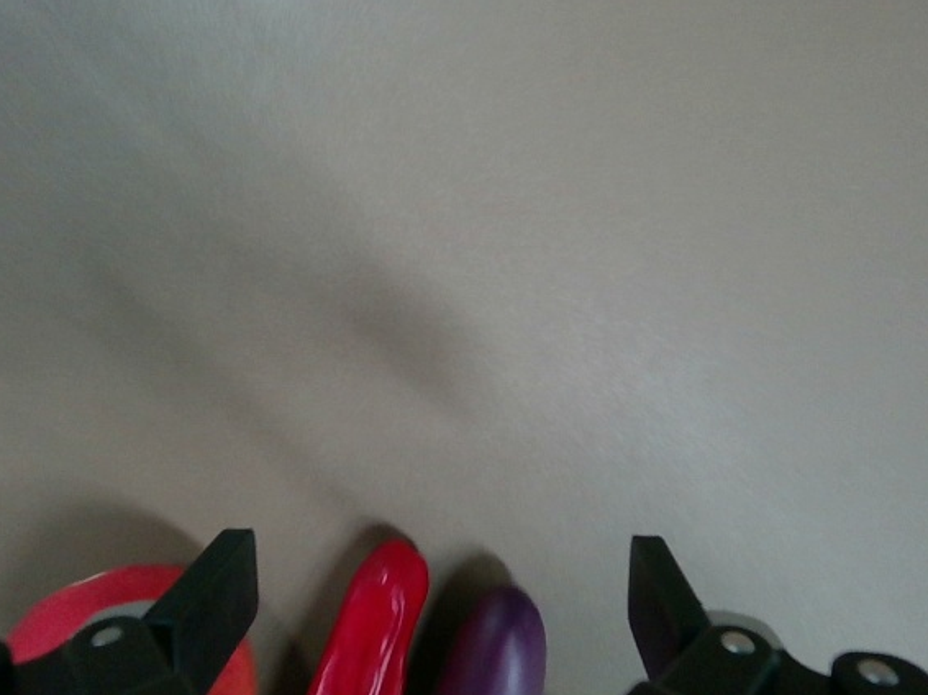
- Specify the displacement of the fingertips to the red chili pepper located at x=359, y=677, resolved along the gripper's left-right, up-down and forward-back axes.
a: 2.9 centimeters right, 5.2 centimeters down, 3.3 centimeters forward
b: 2.9 centimeters right, 5.2 centimeters up, 3.3 centimeters forward
c: 2.9 centimeters left, 5.2 centimeters up, 3.3 centimeters forward
d: 2.9 centimeters left, 5.2 centimeters down, 3.3 centimeters forward
- d: 2.9 centimeters left, 5.2 centimeters down, 3.3 centimeters forward
